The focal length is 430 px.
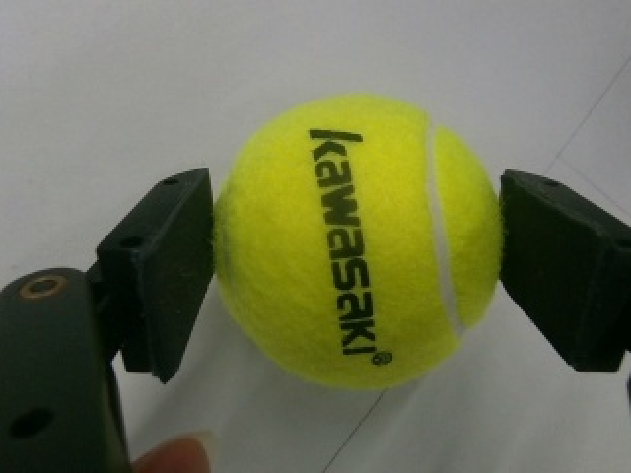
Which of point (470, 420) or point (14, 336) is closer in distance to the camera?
point (14, 336)

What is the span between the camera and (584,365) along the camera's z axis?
0.260ft

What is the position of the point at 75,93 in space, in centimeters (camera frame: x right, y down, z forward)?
(-7.6, -4.5, 13.7)

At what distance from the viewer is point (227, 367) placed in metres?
0.119

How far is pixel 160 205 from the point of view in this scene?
8.5 cm

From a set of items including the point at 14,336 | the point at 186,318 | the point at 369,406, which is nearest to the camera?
the point at 14,336

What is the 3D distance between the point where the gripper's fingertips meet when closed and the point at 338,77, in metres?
0.072

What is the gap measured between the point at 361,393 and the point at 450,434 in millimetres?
29

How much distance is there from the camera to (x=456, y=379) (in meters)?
0.129

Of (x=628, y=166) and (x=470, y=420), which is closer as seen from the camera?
(x=470, y=420)

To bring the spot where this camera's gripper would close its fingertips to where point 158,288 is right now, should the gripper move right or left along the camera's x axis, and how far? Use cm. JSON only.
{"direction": "left", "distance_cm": 3.5}

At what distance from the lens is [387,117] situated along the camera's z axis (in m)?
0.077

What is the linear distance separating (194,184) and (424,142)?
0.162 ft

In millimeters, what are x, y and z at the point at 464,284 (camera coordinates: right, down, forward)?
(27, 9, 76)

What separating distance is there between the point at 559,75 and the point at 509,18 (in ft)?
0.108

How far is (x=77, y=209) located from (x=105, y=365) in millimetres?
82

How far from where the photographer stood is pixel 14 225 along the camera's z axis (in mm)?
122

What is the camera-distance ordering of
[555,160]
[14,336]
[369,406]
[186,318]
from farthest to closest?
[555,160] → [369,406] → [186,318] → [14,336]

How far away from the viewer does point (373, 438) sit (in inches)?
4.70

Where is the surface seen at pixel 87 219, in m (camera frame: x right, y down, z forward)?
(-0.066, -0.005, 0.126)

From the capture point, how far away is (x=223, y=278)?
8.9 centimetres

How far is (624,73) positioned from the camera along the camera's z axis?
0.183 meters

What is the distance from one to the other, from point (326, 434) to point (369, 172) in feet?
0.265

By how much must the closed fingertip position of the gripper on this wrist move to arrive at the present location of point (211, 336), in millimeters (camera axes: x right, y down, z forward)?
(-37, 33, 14)

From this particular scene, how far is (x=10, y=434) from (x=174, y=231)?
40 mm

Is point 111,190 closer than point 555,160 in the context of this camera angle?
Yes

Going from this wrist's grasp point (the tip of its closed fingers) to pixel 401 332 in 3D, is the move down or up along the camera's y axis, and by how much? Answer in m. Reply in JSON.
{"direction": "down", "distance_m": 0.021}
